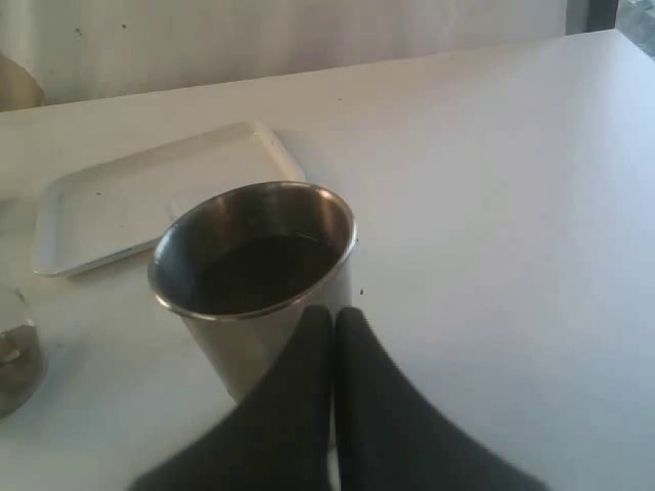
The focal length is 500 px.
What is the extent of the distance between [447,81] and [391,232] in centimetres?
29.8

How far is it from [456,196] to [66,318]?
1.065ft

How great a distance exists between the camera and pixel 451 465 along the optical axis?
0.06 meters

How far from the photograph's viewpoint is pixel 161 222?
1.532 feet

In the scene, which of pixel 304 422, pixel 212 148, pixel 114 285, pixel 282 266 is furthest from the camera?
pixel 212 148

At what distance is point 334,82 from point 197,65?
0.706 feet

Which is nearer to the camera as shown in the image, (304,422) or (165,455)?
(304,422)

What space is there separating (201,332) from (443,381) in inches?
6.34

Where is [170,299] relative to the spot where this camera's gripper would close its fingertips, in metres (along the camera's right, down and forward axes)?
(-0.065, -0.003, 0.086)

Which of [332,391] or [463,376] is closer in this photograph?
[332,391]

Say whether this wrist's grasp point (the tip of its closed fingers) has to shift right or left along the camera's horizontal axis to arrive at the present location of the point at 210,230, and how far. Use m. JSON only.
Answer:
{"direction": "left", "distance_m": 0.059}

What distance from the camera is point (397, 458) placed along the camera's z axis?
6.2 cm

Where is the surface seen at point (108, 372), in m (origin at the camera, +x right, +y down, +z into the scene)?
(-0.143, 0.098, 0.335)

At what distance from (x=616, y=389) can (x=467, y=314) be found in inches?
3.51

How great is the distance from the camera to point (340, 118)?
0.59 meters

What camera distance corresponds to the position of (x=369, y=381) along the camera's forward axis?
8.4 cm

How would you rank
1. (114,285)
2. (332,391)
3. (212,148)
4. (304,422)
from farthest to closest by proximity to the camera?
(212,148) > (114,285) > (332,391) > (304,422)

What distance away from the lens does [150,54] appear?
2.432 ft

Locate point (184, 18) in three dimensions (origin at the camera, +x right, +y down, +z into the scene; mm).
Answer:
(-197, -286, 708)

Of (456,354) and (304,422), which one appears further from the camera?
(456,354)

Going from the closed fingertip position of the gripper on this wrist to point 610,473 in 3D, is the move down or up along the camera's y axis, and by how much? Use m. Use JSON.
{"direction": "down", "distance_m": 0.082}

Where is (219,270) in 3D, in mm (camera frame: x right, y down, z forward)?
(-54, 24, 255)

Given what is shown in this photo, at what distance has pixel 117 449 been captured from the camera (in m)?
0.29

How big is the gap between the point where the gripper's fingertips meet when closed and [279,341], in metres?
0.07

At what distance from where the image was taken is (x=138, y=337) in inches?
14.07

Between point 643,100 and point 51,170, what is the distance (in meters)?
0.65

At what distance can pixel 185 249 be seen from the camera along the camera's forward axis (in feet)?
0.78
